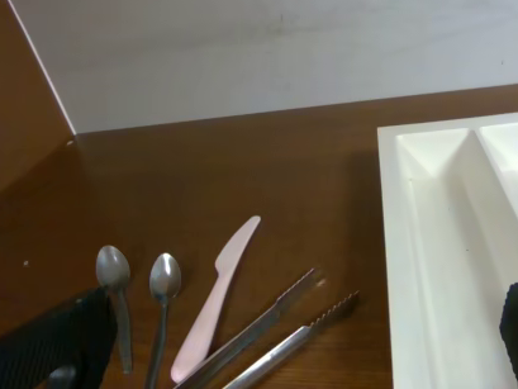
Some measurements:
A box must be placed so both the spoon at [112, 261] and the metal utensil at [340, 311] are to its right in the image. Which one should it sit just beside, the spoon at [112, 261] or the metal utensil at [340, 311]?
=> The spoon.
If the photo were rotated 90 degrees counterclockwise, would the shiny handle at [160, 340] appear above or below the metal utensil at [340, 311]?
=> Below.
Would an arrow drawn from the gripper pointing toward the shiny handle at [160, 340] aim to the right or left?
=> Left.
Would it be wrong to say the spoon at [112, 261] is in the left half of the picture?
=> No.
